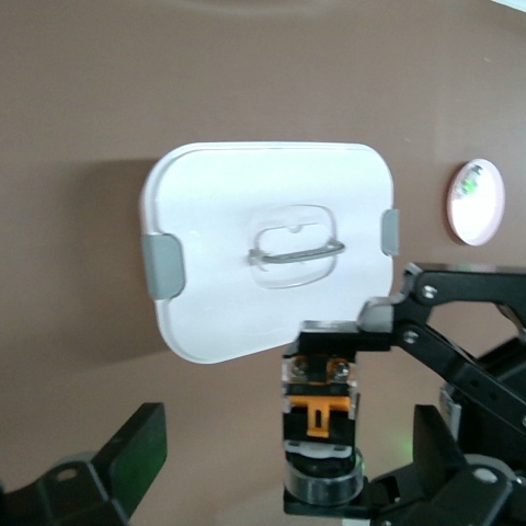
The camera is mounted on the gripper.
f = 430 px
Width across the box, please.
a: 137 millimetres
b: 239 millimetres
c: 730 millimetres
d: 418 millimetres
b: 239 millimetres

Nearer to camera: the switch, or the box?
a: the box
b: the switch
b: the switch

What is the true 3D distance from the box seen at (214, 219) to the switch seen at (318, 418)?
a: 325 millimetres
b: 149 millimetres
a: 325 millimetres

